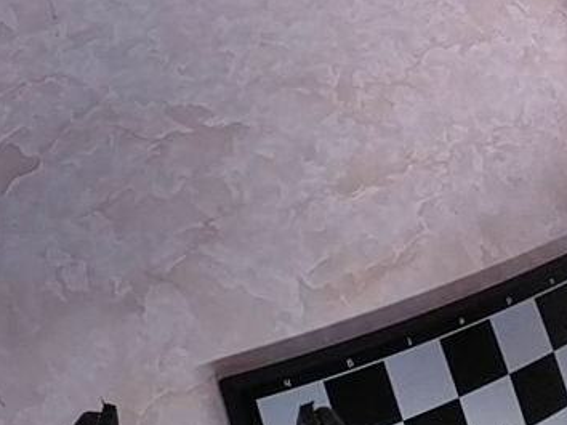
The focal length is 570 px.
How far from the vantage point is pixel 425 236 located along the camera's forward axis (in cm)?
31.6

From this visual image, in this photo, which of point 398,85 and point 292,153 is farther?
point 398,85

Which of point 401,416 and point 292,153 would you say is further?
point 292,153

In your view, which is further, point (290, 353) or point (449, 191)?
point (449, 191)

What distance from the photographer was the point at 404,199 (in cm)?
32.2

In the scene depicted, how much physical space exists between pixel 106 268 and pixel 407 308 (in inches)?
6.31

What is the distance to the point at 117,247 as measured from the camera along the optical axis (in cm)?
28.9

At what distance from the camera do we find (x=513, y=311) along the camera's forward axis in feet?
0.94

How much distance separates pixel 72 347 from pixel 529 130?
308mm

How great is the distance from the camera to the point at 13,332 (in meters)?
0.26

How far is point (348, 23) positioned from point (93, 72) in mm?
171

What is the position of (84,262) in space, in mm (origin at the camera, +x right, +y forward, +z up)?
(-103, 283, -27)

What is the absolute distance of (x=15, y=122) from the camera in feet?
1.00

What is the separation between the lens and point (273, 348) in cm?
28.2

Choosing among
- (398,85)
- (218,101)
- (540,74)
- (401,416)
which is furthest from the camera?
(540,74)

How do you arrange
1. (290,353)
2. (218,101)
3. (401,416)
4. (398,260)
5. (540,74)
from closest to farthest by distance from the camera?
(401,416)
(290,353)
(398,260)
(218,101)
(540,74)

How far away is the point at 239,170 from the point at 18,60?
0.523 ft

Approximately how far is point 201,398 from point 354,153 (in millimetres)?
161

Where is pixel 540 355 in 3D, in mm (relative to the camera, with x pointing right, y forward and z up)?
(140, 281, -78)

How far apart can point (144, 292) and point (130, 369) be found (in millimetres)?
40

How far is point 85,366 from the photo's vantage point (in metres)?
0.26

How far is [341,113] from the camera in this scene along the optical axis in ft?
1.11

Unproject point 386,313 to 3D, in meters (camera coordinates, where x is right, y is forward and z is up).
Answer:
(0.055, 0.297, -0.054)
